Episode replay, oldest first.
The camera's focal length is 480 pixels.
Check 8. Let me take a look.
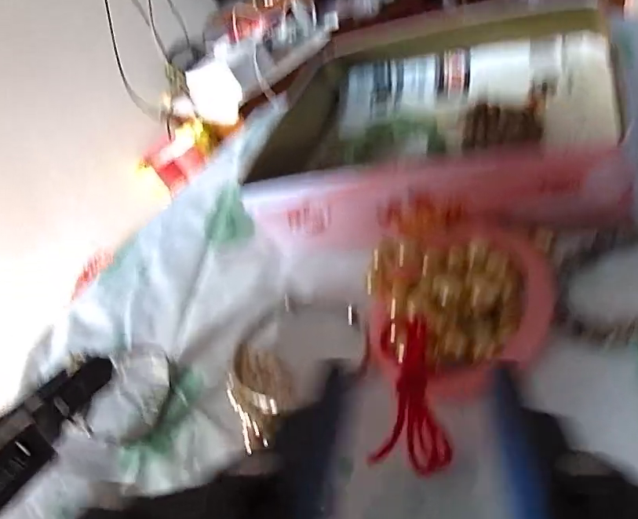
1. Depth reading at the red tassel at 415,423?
Close to 15.1 centimeters.
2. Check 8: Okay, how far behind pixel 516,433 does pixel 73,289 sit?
by 135.8 centimeters
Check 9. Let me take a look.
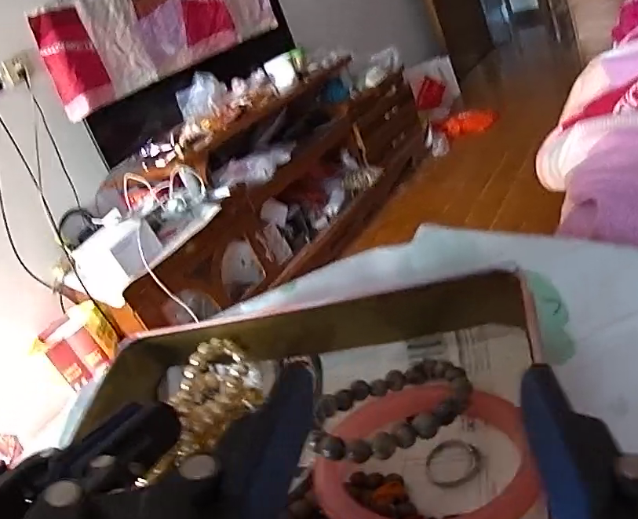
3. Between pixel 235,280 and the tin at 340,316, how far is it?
My estimate is 112.1 centimeters.
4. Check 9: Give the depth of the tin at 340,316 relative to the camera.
20.3 centimeters, roughly.
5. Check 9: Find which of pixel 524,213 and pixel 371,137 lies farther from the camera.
Pixel 371,137 is deeper.
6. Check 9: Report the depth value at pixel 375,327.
Its depth is about 20.3 centimeters.
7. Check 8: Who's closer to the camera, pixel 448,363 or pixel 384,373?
Should be pixel 448,363.
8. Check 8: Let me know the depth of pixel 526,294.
The depth is 16.0 centimeters.
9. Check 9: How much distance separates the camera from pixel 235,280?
Looks like 129.8 centimeters.
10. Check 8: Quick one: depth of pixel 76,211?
About 138.4 centimeters from the camera.
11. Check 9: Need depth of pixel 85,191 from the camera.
I'd estimate 135.1 centimeters.
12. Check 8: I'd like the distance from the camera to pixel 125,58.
131.9 centimeters.
